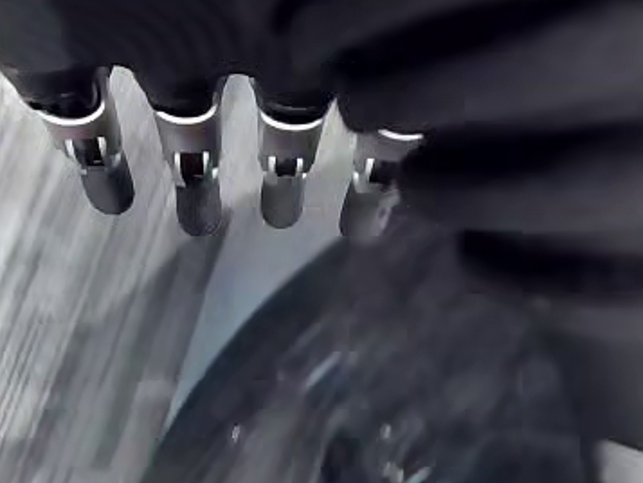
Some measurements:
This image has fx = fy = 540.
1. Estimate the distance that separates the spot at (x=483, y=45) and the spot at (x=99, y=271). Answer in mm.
590 millimetres
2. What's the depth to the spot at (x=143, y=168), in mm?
626 millimetres
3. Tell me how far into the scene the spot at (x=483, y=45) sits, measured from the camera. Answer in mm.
75 millimetres
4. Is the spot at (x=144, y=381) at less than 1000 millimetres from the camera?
Yep
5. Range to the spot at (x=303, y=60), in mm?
88 millimetres
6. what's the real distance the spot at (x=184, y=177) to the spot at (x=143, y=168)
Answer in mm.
482 millimetres
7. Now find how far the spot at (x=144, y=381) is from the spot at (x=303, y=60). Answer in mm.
595 millimetres
